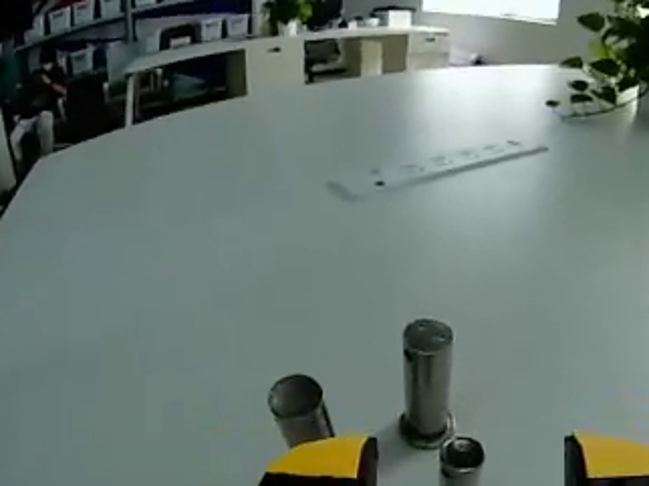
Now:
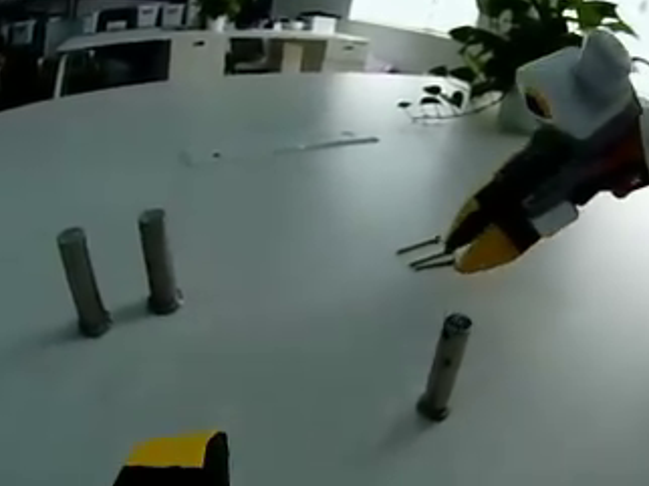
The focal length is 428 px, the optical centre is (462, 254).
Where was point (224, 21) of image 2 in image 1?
[296, 24]
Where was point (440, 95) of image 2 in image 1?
[589, 91]
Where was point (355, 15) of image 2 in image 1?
[429, 5]
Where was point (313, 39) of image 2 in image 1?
[392, 34]
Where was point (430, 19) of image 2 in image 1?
[509, 3]
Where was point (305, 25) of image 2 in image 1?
[380, 20]
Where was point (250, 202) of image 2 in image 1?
[456, 248]
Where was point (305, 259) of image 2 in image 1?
[567, 328]
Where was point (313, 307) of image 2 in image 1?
[611, 399]
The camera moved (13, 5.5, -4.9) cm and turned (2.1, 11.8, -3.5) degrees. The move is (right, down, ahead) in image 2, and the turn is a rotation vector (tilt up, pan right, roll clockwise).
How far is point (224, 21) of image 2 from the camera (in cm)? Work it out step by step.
Match in image 1: (296, 24)
Lens distortion: too large to triangulate
Depth: about 256.9 cm
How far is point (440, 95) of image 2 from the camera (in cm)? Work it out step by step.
Match in image 1: (589, 91)
Lens distortion: too large to triangulate
Depth: about 78.5 cm
